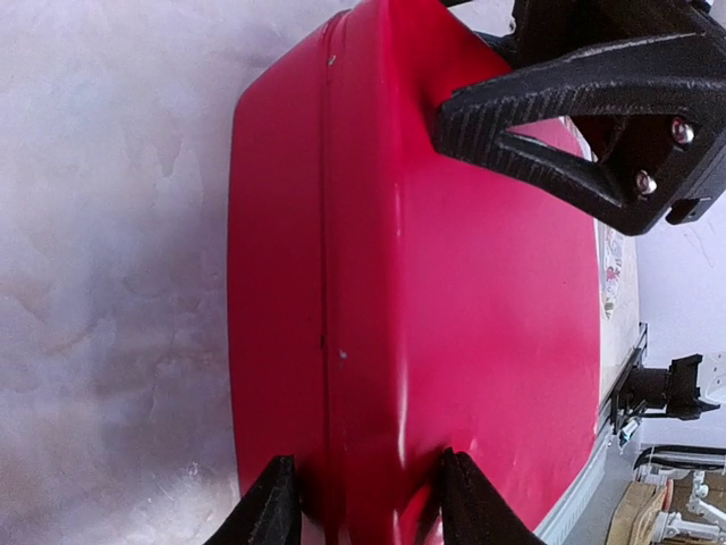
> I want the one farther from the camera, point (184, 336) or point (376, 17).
Point (184, 336)
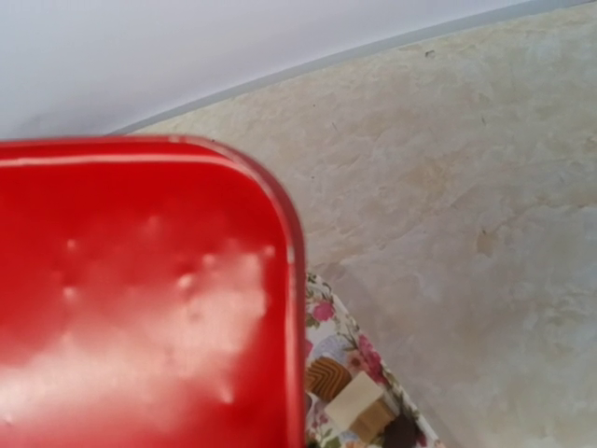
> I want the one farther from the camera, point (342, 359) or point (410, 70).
Point (410, 70)
